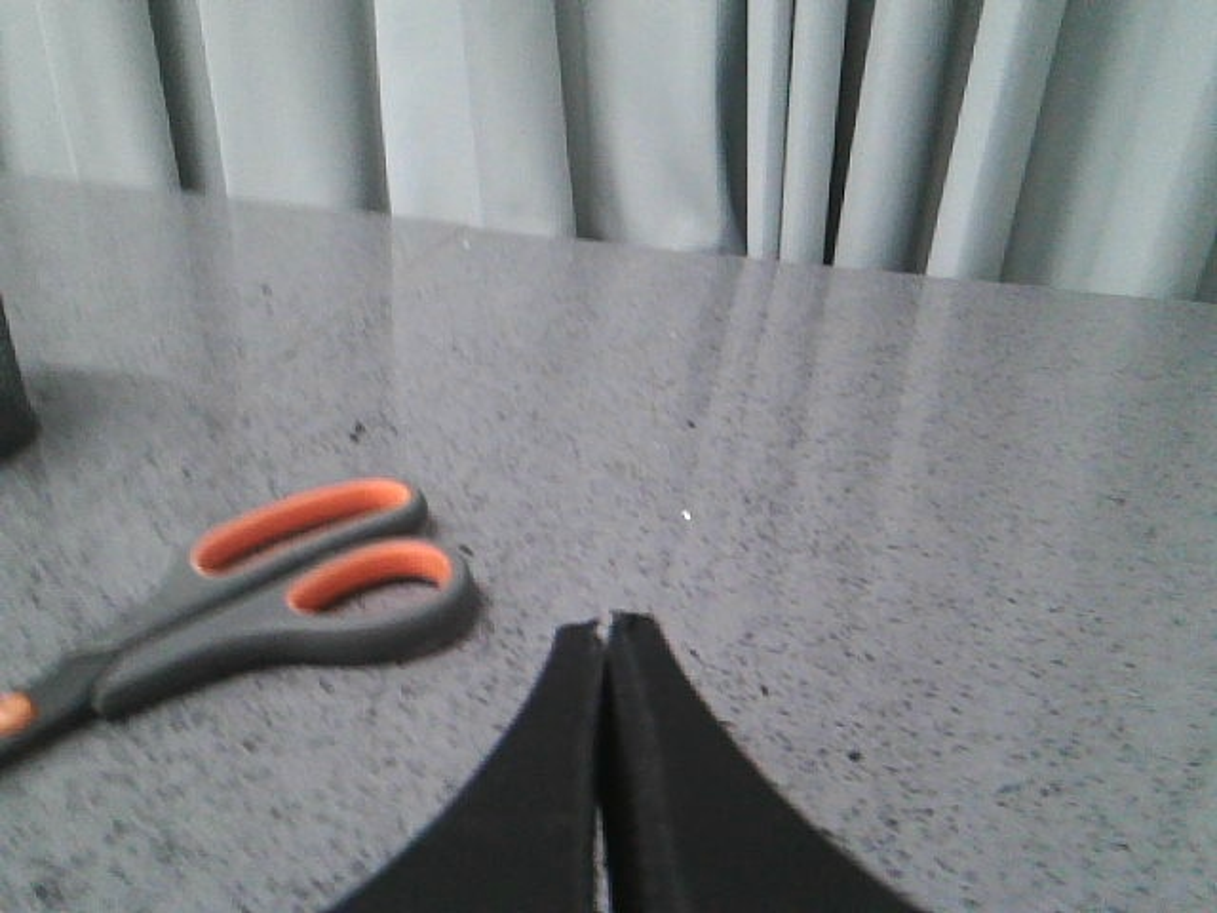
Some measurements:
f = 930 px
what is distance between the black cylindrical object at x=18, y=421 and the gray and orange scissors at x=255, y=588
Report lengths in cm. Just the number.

13.9

